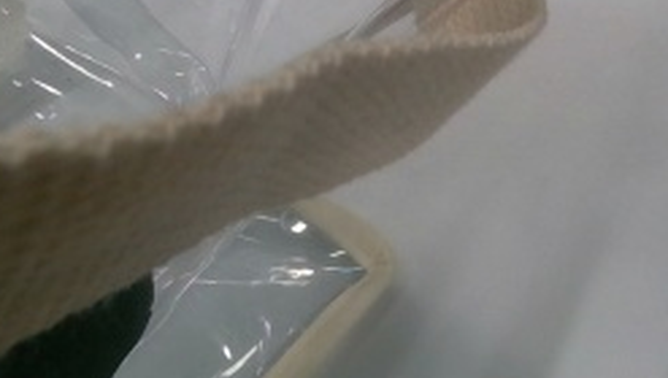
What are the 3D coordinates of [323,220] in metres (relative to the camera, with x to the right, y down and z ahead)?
(-0.003, 0.010, 0.194)

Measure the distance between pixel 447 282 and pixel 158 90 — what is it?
0.140m

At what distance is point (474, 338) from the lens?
171mm

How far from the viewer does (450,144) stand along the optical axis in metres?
0.226

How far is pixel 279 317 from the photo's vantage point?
16.9 centimetres

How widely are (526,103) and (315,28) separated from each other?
0.105 meters

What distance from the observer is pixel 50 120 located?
227 millimetres

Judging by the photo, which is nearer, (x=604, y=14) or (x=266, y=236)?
(x=266, y=236)

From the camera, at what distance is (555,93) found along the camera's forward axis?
250 mm

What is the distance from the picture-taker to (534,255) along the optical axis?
7.56 inches

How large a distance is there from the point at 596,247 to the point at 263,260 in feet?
0.364

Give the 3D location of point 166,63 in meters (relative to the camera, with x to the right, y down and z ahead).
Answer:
(-0.072, -0.054, 0.253)

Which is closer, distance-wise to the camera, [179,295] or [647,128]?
[179,295]

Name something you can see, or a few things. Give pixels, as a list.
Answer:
- cream strap (123, 171)

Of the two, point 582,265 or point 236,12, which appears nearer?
point 582,265

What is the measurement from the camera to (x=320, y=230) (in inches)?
7.47

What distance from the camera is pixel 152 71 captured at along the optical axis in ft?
0.817

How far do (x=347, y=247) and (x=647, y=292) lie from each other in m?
0.097
